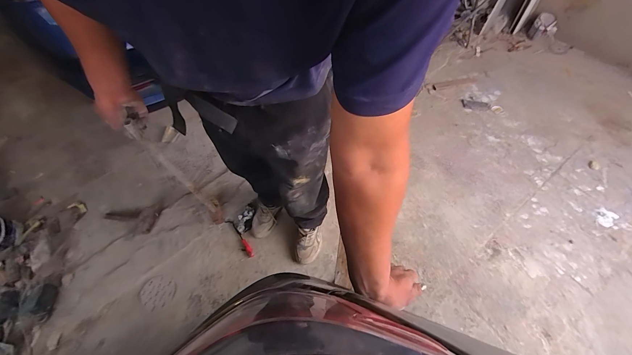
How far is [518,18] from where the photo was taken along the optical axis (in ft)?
6.114

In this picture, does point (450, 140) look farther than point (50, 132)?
No

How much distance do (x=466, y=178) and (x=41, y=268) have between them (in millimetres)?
1969

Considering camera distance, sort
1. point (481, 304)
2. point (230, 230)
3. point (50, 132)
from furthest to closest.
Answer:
1. point (50, 132)
2. point (230, 230)
3. point (481, 304)

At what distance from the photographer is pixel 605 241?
1.215m

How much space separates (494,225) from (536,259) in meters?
0.196

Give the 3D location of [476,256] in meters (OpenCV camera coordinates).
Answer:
(0.680, 0.336, 1.209)

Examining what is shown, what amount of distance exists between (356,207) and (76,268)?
146.9cm

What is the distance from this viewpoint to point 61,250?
4.221 feet

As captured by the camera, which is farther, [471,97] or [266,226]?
[471,97]

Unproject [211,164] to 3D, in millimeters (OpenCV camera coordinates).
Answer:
(-563, -69, 1536)

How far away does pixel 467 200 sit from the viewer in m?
1.339

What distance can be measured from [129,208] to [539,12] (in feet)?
8.928

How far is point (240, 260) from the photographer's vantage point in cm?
126.5

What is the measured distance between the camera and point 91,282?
4.129 ft

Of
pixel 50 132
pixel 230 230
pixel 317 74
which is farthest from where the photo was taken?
pixel 50 132

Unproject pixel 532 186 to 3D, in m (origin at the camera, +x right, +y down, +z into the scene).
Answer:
(1.033, 0.042, 1.357)

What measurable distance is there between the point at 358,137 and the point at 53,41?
4.188 feet

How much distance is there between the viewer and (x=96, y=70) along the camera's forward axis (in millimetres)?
548

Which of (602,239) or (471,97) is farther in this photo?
(471,97)

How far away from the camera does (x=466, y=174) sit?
141.2 cm

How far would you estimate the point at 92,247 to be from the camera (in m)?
1.336

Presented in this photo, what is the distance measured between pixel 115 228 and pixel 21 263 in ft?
1.166
